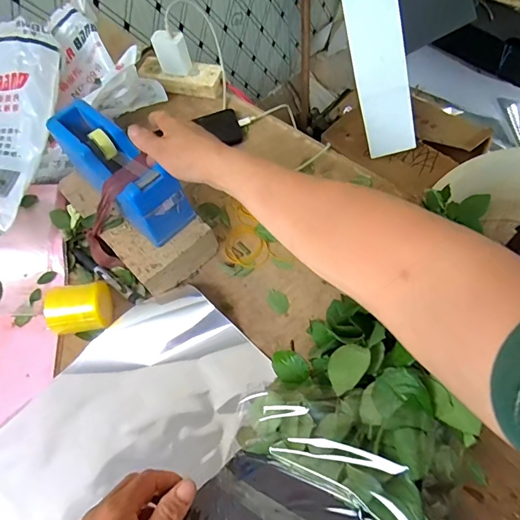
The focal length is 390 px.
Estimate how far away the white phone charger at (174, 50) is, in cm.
66.6
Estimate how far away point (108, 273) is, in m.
0.530
